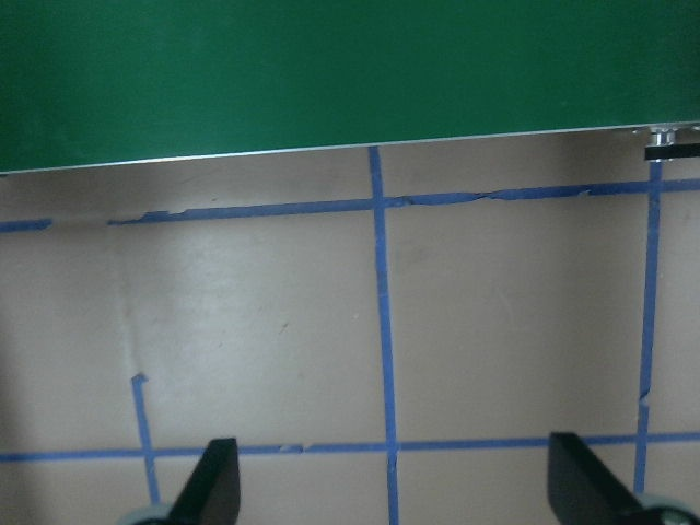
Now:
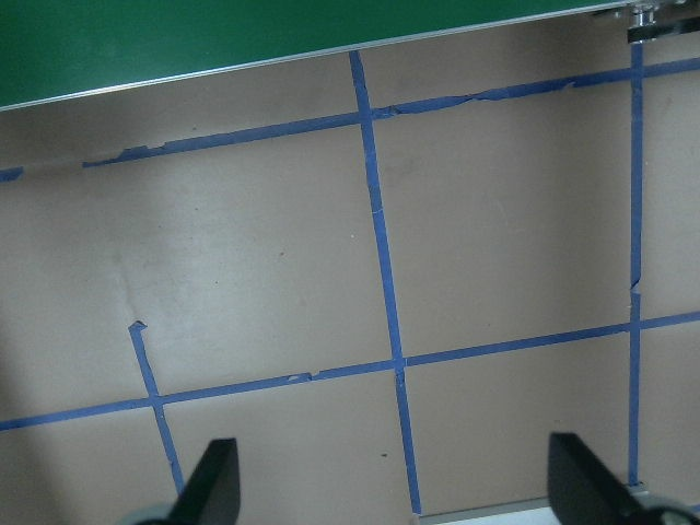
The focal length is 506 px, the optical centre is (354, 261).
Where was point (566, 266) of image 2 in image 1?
[570, 369]
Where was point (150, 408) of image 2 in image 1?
[142, 460]
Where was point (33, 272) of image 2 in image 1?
[49, 317]
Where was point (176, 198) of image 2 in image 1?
[190, 262]
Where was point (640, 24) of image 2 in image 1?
[657, 144]
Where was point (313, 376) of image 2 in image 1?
[304, 449]
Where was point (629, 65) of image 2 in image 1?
[647, 178]
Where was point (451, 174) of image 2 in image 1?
[459, 266]
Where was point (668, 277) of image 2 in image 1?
[679, 392]
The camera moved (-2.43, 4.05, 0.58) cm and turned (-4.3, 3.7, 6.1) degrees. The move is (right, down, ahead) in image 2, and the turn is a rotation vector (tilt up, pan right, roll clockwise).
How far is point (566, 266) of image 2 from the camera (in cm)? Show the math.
In image 1: (570, 369)
Lens distortion: small
With the camera's turn undone = (570, 369) rotated by (4.3, -3.7, -6.1) degrees = (538, 307)
Disparity in y = 307 - 266 = 41 px
Pixels from centre = 307 - 261 = 46 px
Depth = (focal length · move down - pixels from centre · move ahead) / disparity = (506 · 4.05 - 46 · 0.58) / 41 = (2049.3 - 26.68) / 41 = 2022.62 / 41 = 49.3 cm
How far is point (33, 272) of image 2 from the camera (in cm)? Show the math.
In image 1: (49, 317)
Lens distortion: small
With the camera's turn undone = (49, 317) rotated by (4.3, -3.7, -6.1) degrees = (11, 315)
Disparity in y = 315 - 272 = 43 px
Pixels from centre = 315 - 261 = 54 px
Depth = (focal length · move down - pixels from centre · move ahead) / disparity = (506 · 4.05 - 54 · 0.58) / 43 = (2049.3 - 31.32) / 43 = 2017.98 / 43 = 46.9 cm
